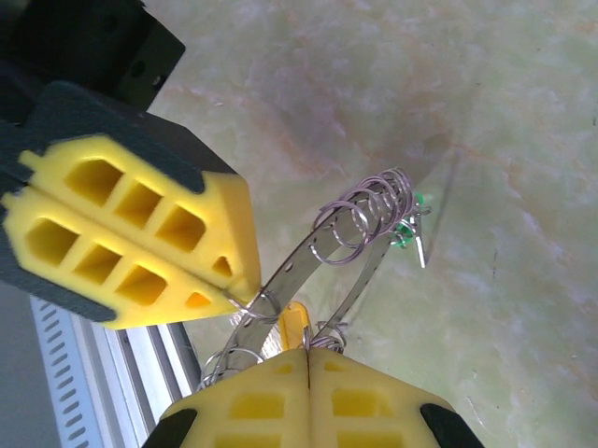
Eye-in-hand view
Prompt: Which piece, right or left, would the green key at x=408, y=235 land in if the picture were sliced top to bottom at a point between the green key at x=408, y=235 and the yellow key at x=293, y=325?
A) left
B) right
Response: B)

Prompt: With the camera turning leftward, would whatever is at the centre of the current view leave the shot earlier or later than the green key at x=408, y=235?
A) later
B) earlier
Response: A)

